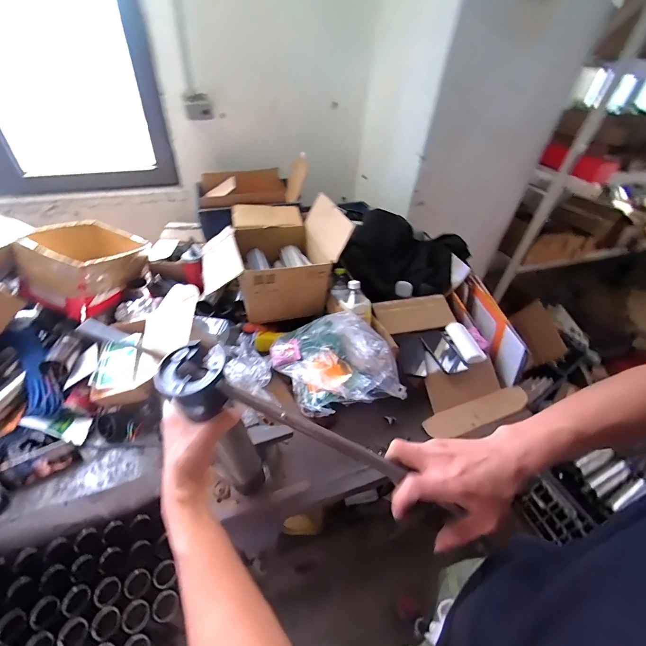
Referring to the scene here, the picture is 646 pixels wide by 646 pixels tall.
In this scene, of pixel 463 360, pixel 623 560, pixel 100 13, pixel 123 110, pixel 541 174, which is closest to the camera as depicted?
pixel 623 560

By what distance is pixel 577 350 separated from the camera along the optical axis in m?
2.215

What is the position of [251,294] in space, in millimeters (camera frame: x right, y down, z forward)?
(-220, -88, 987)

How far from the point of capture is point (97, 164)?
141.1 cm

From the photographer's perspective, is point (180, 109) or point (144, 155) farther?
point (144, 155)

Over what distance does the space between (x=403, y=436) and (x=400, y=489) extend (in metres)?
0.621

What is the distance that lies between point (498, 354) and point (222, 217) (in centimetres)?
108.4

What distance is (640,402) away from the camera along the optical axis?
1.206 ft

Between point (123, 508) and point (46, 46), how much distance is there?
167.4 centimetres

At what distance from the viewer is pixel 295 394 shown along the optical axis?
0.929 metres

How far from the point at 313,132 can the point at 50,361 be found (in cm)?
162.8

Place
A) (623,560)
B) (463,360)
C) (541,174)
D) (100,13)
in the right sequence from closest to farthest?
(623,560), (463,360), (100,13), (541,174)

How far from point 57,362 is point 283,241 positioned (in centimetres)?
80.6

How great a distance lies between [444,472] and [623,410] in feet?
0.755

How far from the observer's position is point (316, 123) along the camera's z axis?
5.681ft

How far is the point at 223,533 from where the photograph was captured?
350mm

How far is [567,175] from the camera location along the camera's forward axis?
1643 mm

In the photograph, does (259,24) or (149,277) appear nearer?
(149,277)

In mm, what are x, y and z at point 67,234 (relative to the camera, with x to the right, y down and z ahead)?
(-936, -326, 1179)

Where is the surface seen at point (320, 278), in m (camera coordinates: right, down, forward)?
(-0.008, -0.141, 1.012)

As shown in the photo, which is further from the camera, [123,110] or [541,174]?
[541,174]

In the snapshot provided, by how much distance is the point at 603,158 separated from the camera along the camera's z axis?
1613 millimetres

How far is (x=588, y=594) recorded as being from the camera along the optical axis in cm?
26.4
